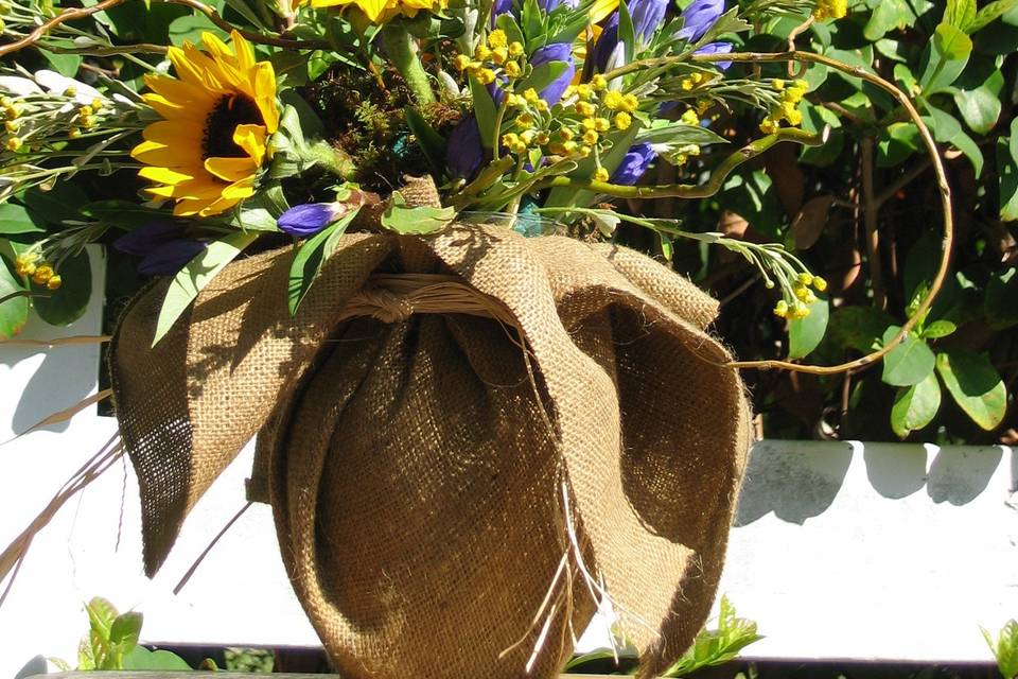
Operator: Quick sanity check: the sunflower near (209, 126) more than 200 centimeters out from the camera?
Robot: No
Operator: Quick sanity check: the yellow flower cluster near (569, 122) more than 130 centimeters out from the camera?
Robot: No
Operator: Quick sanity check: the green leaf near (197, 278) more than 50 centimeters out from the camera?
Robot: Yes
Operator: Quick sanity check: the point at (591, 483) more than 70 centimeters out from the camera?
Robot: Yes
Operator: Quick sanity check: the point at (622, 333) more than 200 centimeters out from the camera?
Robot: No
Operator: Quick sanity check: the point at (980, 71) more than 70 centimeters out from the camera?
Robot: Yes
